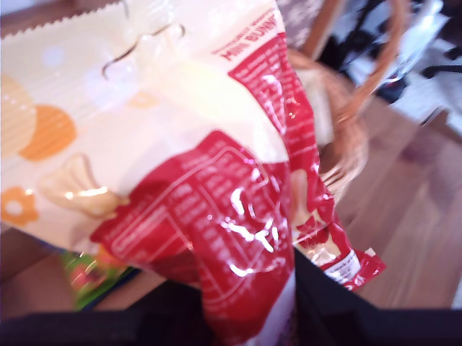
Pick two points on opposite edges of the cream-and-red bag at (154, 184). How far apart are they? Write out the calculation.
Physical size ≈ 9.2 cm
Edges: (32, 234), (312, 120)
Size in pixels = √((312 - 32)² + (234 - 120)²) = 302 px
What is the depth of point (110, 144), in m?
0.08
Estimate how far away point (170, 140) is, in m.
0.08
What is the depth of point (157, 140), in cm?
8.4
